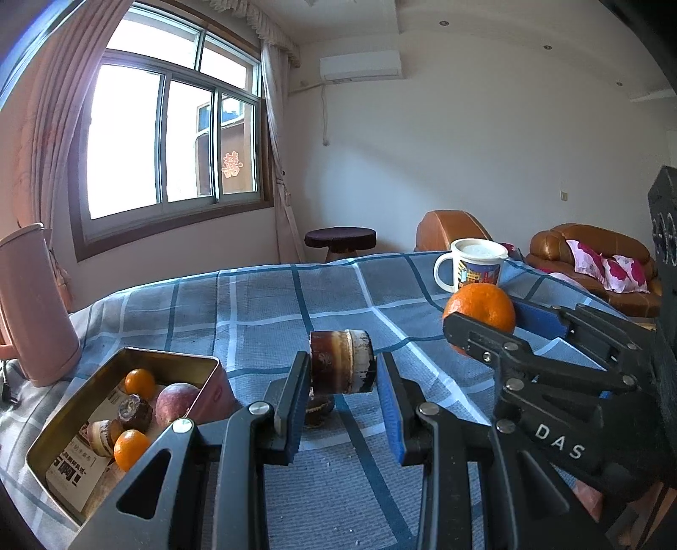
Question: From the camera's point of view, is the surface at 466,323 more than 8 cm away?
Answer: Yes

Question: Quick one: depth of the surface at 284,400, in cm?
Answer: 8 cm

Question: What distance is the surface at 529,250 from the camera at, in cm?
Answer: 213 cm

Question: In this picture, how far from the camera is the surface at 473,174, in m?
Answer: 2.08 m

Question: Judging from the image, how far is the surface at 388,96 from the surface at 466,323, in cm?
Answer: 269 cm

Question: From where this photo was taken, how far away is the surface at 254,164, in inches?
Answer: 82 in

